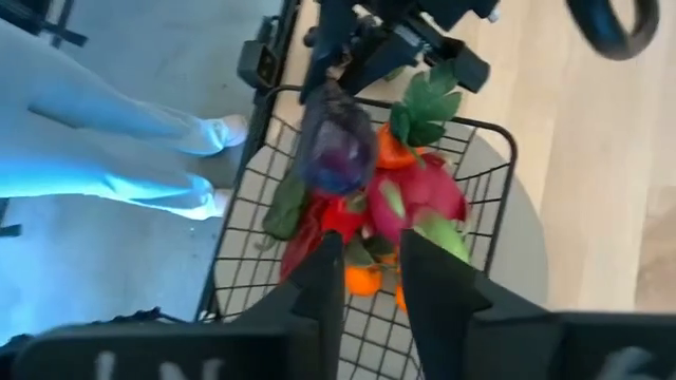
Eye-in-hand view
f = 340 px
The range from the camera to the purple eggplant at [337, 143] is 143 mm.
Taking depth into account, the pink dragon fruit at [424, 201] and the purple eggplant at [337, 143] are 165 mm apart.
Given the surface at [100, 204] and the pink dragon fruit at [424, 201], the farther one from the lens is the surface at [100, 204].
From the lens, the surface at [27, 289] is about 1415 mm away.
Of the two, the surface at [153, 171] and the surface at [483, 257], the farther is the surface at [153, 171].
